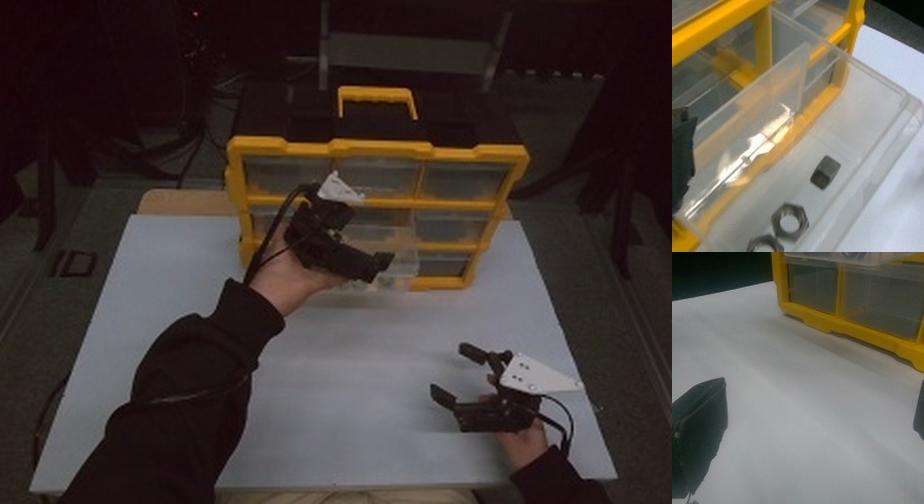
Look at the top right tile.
Prompt: What's the as-the-crow-flies distance from point x=884, y=51 to point x=725, y=132? [m] Answer in JSON.
Response: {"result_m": 0.359}

Prompt: Would you say point x=901, y=177 sits under 0.24 m away from the camera? Answer in JSON.
Response: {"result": false}

Prompt: Not the pixel distance, the real one: how far is point x=805, y=69 from point x=836, y=11? [m] Answer in JSON.
Response: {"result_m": 0.104}

Prompt: Give me the depth of point x=845, y=28. [m] Answer in JSON.
Response: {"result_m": 0.304}

